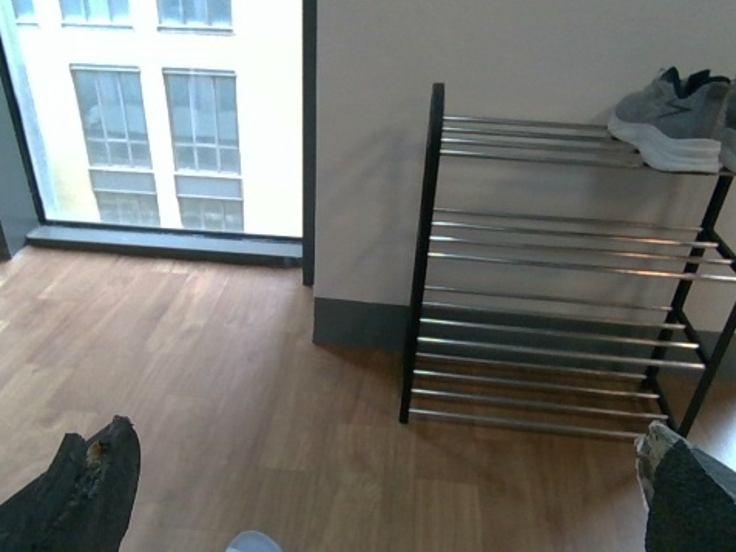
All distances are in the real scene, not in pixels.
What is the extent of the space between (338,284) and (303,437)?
1.008 feet

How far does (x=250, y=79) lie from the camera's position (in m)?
1.470

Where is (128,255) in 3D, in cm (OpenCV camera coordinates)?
(-62.6, -5.4, 157.5)

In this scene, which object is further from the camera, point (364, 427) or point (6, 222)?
point (6, 222)

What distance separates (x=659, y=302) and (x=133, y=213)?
4.296 feet

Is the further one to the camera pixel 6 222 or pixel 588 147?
pixel 6 222

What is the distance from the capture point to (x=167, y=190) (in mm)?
1631

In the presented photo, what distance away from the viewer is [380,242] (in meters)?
1.113

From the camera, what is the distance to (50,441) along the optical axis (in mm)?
988

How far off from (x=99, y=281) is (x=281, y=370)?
59.4 centimetres

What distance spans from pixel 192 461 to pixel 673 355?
0.897 m

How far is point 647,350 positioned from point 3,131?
156.3cm

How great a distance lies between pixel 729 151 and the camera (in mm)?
752

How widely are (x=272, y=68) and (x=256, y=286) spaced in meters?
0.509

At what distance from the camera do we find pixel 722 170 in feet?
2.482

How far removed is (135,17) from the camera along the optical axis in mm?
1437

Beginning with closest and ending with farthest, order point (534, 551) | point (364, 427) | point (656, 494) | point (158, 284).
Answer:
1. point (656, 494)
2. point (534, 551)
3. point (364, 427)
4. point (158, 284)

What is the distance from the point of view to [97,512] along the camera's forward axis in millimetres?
80

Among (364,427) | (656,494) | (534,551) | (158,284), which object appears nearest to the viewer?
(656,494)

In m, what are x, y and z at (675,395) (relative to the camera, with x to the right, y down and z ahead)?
(0.544, 0.214, 1.115)

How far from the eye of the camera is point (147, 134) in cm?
156.6

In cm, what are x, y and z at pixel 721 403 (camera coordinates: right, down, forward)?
(62.6, 22.7, 111.7)

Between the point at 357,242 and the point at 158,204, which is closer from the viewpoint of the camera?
the point at 357,242
